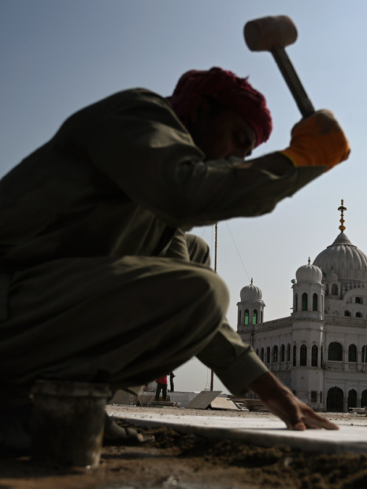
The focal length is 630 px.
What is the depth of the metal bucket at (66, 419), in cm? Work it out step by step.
Opposite edges: (70, 381), (70, 467)
Real size ≈ 20.6 cm
Apparent size = 467 - 381 = 86 px
Depth = focal length * real size / apparent size = 630 * 20.6 / 86 = 150.9 cm
